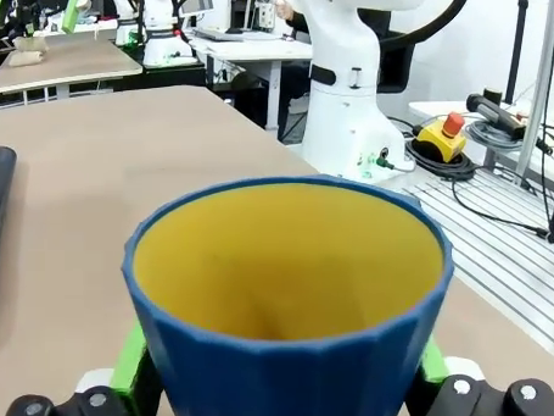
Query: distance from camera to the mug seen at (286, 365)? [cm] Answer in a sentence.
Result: Its depth is about 7.1 cm.
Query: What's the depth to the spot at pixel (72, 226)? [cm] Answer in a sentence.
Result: It's roughly 33.0 cm from the lens.
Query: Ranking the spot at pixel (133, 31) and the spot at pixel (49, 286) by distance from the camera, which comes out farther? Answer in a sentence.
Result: That would be the spot at pixel (133, 31).
